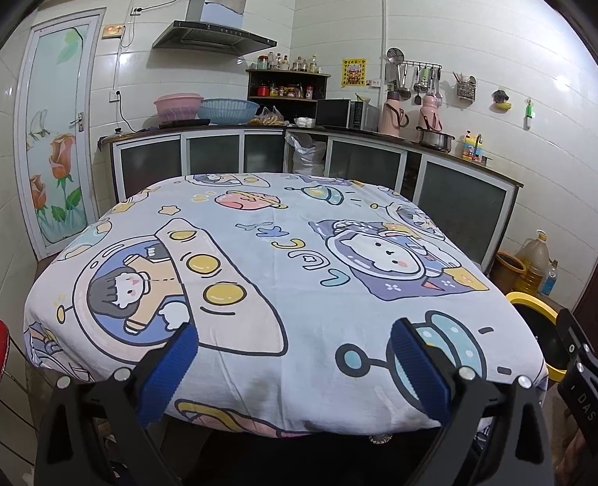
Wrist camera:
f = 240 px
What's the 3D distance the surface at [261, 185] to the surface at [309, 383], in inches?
Best guess: 24.4 inches.
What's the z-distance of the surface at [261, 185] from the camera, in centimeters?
I'd estimate 70.5 centimeters.
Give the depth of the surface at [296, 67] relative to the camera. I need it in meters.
Depth: 2.036 meters.
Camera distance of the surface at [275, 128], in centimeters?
I'd estimate 183.5 centimeters.
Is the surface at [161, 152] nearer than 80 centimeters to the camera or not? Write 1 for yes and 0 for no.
0
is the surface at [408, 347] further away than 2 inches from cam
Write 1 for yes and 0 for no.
1
